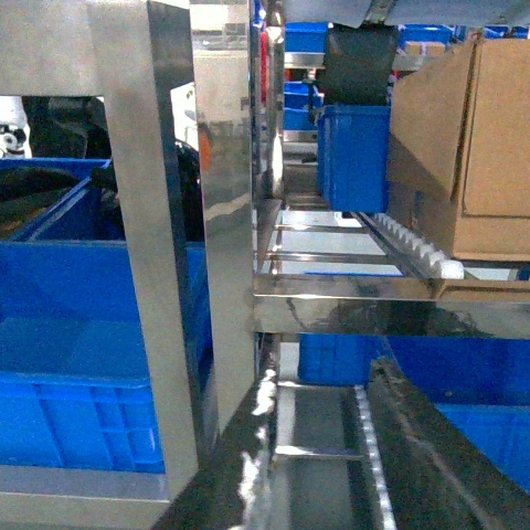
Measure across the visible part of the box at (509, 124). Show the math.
True span: about 19.6 cm
Edges: (509, 40), (509, 260)
Span in the image = 260 - 40 = 220 px
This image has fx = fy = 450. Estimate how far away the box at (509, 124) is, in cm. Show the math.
Distance from the camera = focal length * true span / span in the image = 450 * 19.6 / 220 = 40.1 cm
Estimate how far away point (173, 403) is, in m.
0.434
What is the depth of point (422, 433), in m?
0.072
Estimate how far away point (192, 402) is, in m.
0.439
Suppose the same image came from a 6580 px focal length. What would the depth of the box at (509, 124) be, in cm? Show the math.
Distance from the camera = focal length * true span / span in the image = 6580 * 19.6 / 220 = 586.2 cm
